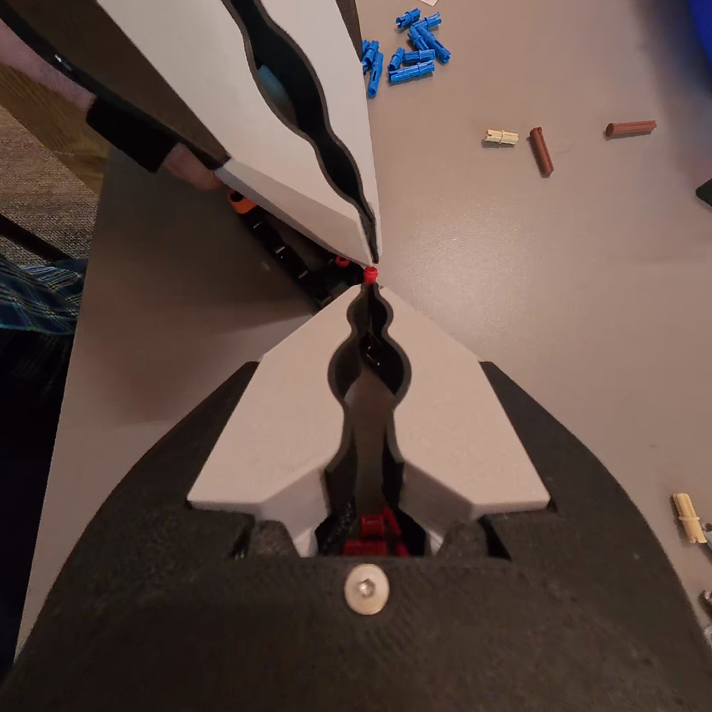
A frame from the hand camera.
Operator: distance from camera to pixel [123, 411], in cm? Digits only.
Robot: 15.3
Operator: What distance separates pixel [109, 339] from the camera, in cm? Digits only.
Robot: 15.9
Operator: Depth reading at pixel [44, 17], in cm? Digits only.
Robot: 7.3
Operator: Less than 10 cm between the lens and pixel [566, 0]?
Robot: No.
Operator: Check if pixel [192, 40] is closer to camera than pixel [669, 29].
Robot: Yes.
Operator: Pixel [430, 405] is how far from the camera, in cm? Digits only.
Robot: 8.3
Operator: How far is pixel [44, 17] from pixel [669, 29], in cm? Digits only.
Robot: 28.6
